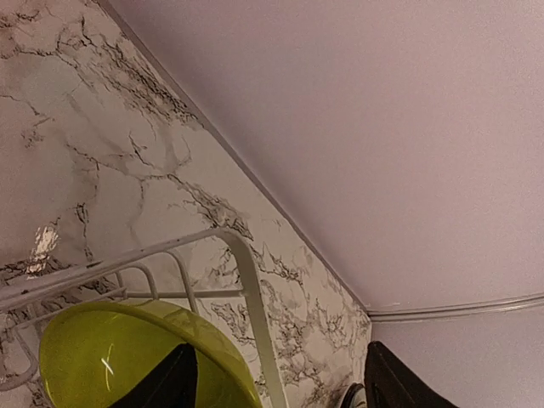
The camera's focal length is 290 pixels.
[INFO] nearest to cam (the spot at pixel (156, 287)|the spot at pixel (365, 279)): spot at pixel (156, 287)
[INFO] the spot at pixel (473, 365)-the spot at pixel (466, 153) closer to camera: spot at pixel (466, 153)
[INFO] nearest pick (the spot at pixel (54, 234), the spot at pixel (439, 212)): spot at pixel (54, 234)
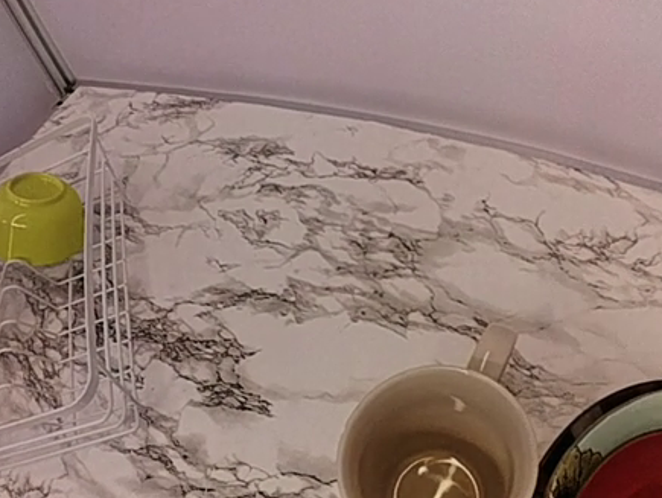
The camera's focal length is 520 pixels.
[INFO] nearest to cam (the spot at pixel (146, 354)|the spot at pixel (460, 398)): spot at pixel (460, 398)
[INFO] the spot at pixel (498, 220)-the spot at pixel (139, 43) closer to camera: spot at pixel (498, 220)
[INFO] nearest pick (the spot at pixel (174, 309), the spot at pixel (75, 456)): spot at pixel (75, 456)
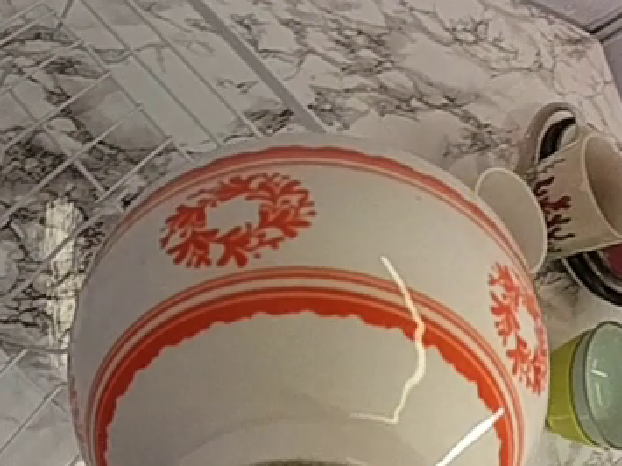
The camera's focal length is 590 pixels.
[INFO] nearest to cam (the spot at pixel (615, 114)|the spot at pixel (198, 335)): spot at pixel (198, 335)
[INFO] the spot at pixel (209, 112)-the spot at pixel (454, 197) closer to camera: spot at pixel (454, 197)
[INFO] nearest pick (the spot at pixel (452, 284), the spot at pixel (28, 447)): spot at pixel (452, 284)
